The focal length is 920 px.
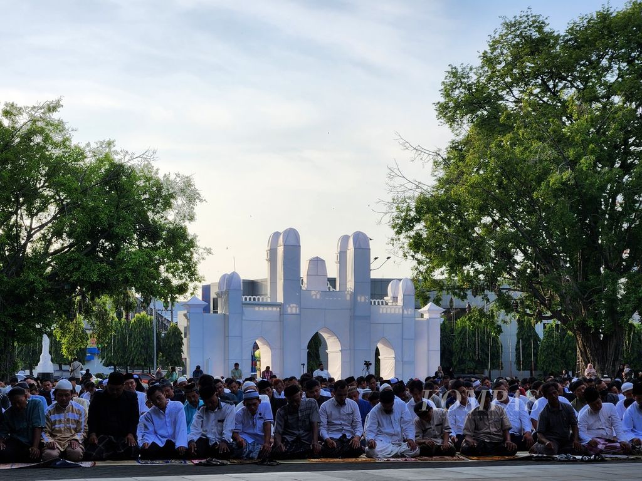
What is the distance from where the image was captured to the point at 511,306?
103 feet

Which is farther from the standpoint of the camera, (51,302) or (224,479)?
(51,302)

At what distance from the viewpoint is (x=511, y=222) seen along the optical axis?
98.3 ft

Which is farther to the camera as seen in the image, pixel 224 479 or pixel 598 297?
pixel 598 297

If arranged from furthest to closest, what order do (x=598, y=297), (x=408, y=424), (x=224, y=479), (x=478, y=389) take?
(x=598, y=297) → (x=478, y=389) → (x=408, y=424) → (x=224, y=479)

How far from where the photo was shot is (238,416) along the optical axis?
13.3 metres

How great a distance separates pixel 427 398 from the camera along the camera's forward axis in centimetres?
1468

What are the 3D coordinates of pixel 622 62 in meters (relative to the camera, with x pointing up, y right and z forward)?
(6.05, 10.27, 31.25)

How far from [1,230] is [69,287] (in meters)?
2.78

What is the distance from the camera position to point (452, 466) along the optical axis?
1189 cm

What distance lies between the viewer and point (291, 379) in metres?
14.9

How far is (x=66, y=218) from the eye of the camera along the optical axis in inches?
1121

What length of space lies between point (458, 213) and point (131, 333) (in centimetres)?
4244

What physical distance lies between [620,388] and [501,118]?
13.9 metres

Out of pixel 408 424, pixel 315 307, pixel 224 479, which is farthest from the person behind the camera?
pixel 315 307

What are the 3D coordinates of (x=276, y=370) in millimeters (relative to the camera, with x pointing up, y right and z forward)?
(-5435, -1873, 38375)

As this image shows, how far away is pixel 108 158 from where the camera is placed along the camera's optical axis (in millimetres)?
31406

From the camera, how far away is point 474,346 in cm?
6631

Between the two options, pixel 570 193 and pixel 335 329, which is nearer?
pixel 570 193

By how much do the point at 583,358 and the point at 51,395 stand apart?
19.2m

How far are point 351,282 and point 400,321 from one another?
3083 mm

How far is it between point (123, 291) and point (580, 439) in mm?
19967

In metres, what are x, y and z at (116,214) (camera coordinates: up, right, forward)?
(0.85, -6.65, 29.86)
